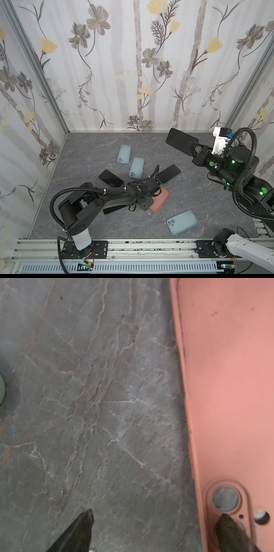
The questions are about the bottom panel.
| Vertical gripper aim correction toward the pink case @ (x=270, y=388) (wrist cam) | Up. |
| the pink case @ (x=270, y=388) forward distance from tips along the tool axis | 1 inch. |
